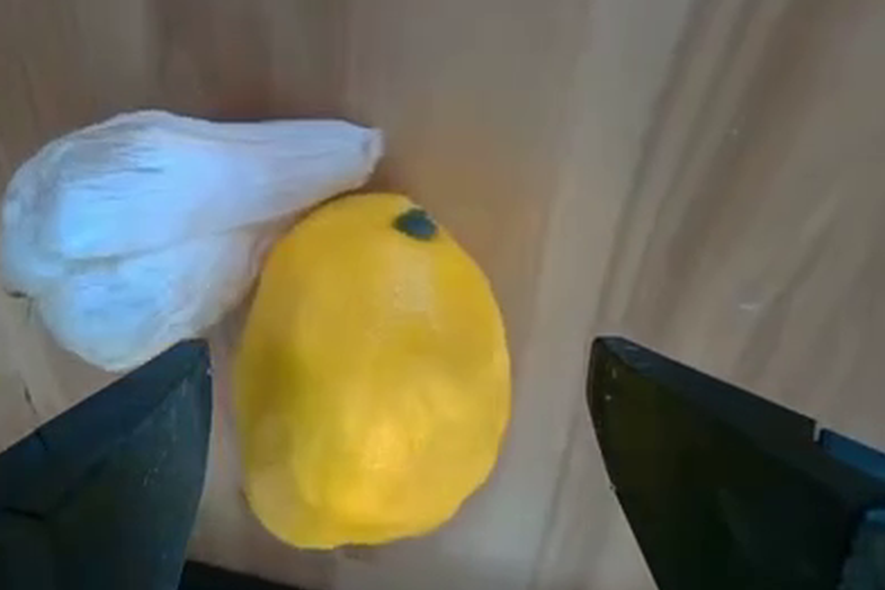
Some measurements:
To end up at the garlic, should the yellow lemon be nudged left or right? Return JSON.
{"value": "left"}

To get the garlic onto the yellow lemon, is the required image direction down or up? Return JSON.
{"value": "down"}

